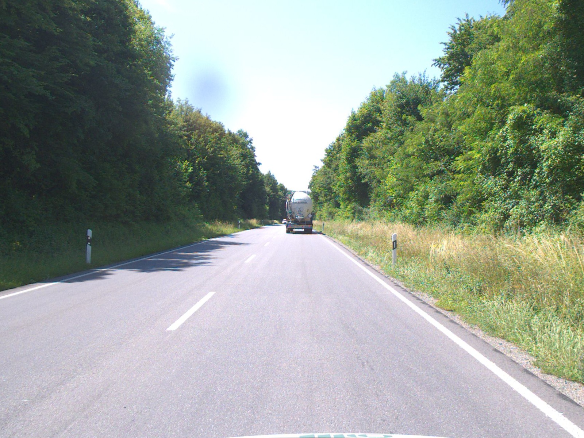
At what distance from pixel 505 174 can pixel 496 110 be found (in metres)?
2.36

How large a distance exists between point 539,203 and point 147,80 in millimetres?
22617

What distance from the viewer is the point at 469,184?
937 inches

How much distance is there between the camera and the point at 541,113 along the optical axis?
18.7 meters

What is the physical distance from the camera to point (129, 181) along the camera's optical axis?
33.8 m

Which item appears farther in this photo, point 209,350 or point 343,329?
point 343,329

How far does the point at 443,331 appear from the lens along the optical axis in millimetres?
7988

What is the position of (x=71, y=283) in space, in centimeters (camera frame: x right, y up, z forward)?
(-498, -139, 1352)

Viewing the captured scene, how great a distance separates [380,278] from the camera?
48.7 ft

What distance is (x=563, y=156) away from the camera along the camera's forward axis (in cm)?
1683

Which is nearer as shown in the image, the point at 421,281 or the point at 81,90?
the point at 421,281

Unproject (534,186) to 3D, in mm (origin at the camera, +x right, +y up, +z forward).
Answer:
(8210, 1056, 19690)

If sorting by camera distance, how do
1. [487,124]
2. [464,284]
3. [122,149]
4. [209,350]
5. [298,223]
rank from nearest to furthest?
[209,350], [464,284], [487,124], [122,149], [298,223]

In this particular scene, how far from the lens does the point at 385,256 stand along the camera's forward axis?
22363 mm

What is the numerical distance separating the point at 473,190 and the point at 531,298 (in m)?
15.4

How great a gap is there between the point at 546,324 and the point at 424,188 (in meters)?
26.2

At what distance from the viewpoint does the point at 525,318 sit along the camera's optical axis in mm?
7695

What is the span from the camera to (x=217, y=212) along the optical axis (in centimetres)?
7772

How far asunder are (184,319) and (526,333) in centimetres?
483

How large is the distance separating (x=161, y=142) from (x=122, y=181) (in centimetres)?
651

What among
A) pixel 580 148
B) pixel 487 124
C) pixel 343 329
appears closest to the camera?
pixel 343 329

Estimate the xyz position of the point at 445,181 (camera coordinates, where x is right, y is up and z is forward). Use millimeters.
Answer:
(7436, 1749, 28279)

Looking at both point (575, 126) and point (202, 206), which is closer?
point (575, 126)
